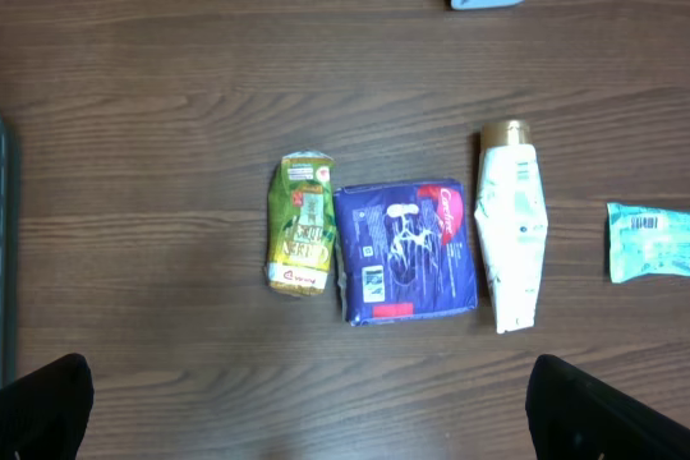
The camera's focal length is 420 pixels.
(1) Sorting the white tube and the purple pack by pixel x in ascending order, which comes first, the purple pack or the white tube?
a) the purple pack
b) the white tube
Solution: a)
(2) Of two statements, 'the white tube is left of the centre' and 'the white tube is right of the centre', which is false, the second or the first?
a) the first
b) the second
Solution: a)
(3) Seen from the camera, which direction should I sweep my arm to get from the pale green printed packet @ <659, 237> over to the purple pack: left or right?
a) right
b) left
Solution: b)
